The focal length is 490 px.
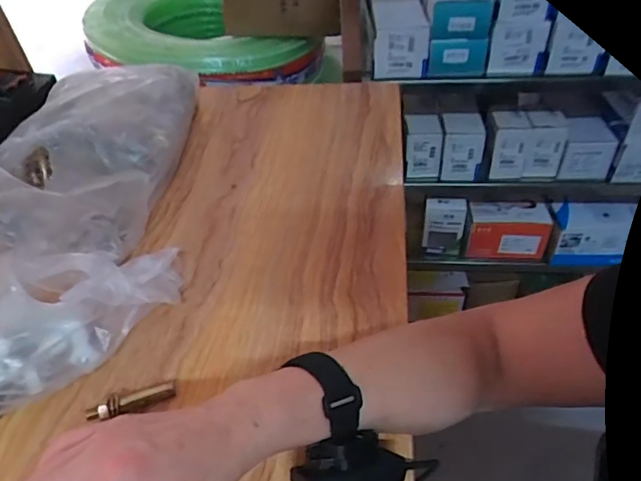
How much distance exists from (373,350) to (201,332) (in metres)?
0.176

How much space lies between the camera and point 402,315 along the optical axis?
446mm

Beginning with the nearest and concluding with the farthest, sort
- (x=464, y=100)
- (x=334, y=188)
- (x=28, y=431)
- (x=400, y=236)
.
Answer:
(x=28, y=431) → (x=400, y=236) → (x=334, y=188) → (x=464, y=100)

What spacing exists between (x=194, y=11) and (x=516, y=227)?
94.1cm

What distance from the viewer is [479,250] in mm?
1080

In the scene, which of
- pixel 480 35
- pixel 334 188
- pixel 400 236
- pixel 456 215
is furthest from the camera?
pixel 456 215

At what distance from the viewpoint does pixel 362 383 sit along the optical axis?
1.054 ft

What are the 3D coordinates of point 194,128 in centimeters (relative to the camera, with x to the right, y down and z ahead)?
(-18.8, -16.8, 73.0)

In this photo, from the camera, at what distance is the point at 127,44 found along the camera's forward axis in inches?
36.93

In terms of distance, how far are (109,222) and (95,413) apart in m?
0.205

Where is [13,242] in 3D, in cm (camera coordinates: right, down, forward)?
(-31.1, 0.2, 49.2)

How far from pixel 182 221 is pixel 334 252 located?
0.608 feet

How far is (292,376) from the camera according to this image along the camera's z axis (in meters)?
0.313

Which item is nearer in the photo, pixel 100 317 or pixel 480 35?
pixel 100 317

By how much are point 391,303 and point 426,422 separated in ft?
0.445

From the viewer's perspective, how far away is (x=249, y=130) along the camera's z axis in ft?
2.361

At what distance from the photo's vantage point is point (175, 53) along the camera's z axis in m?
0.925

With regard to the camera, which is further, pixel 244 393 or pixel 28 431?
pixel 28 431

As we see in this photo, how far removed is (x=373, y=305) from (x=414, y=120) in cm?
62.5

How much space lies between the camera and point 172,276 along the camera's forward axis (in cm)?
47.5

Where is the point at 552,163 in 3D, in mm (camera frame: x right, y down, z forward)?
(443, -148, 929)

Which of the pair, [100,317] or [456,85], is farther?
[456,85]

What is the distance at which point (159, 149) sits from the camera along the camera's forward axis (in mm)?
596
